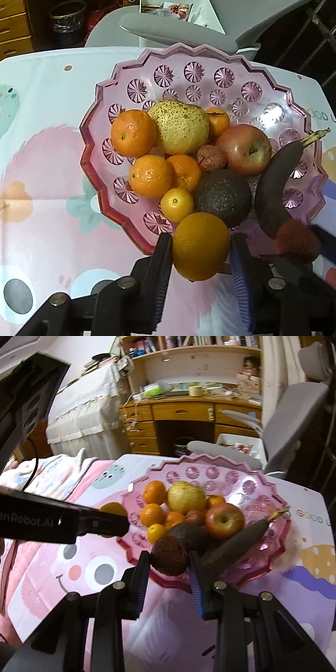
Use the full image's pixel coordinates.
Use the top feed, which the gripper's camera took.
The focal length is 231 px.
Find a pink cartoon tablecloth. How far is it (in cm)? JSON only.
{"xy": [24, 228], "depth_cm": 20.1}
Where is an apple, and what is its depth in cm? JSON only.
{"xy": [249, 149], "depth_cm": 24.3}
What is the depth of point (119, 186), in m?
0.201
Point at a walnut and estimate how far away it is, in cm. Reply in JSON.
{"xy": [211, 158], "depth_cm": 23.2}
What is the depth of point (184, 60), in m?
0.267
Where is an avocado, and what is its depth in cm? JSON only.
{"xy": [224, 196], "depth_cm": 19.8}
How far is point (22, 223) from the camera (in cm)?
20.1
